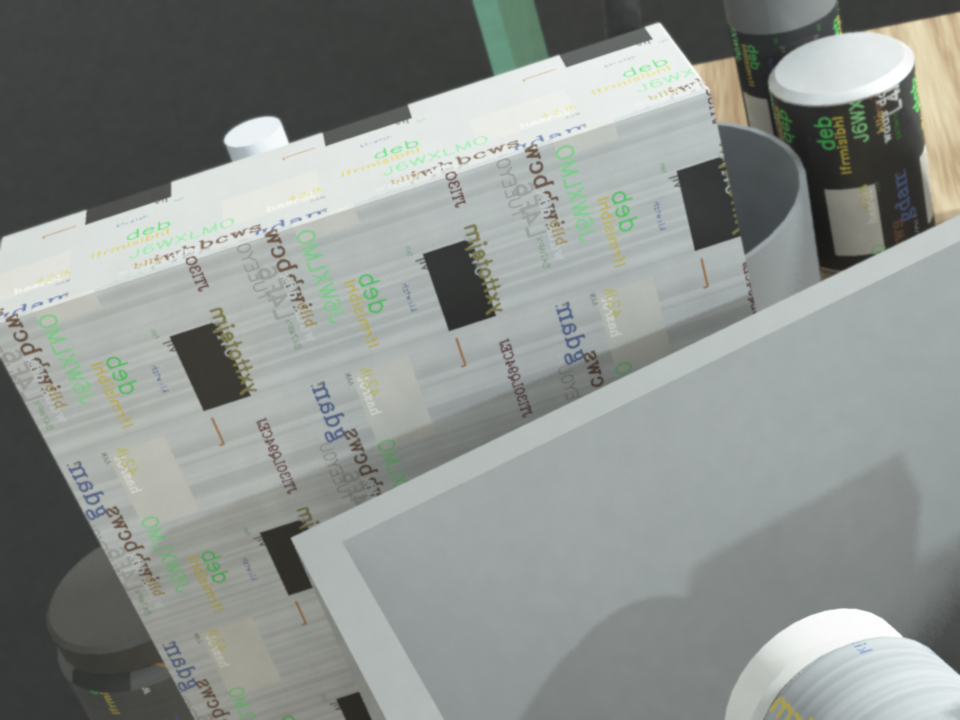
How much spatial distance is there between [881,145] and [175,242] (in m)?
0.458

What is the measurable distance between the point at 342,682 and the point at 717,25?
288.6cm

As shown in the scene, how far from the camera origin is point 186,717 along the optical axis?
2.050 ft

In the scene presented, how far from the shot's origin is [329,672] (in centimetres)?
54.9

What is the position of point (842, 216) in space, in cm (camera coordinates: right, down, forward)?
(18.9, -7.5, 83.8)

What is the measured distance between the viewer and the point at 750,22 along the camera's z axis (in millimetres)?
864

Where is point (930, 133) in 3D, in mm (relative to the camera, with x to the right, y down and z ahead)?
(270, -136, 961)

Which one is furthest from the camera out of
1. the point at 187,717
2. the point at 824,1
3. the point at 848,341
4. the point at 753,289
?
the point at 824,1

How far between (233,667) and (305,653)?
25mm

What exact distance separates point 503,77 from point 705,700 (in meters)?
0.210

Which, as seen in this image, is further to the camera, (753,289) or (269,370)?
(753,289)

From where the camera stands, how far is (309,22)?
3.917 m

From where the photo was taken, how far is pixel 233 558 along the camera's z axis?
0.517 m

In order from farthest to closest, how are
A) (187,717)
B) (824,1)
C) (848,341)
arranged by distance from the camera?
(824,1)
(187,717)
(848,341)

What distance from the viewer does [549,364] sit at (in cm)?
49.7

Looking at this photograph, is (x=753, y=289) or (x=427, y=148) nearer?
(x=427, y=148)

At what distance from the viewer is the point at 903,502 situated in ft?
1.684

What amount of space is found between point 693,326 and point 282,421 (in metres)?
0.131

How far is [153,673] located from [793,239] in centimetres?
35.1

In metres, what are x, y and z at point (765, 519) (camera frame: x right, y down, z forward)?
(0.088, 0.049, 0.493)

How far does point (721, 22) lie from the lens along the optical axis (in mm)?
3281

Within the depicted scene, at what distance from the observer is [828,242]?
853 mm
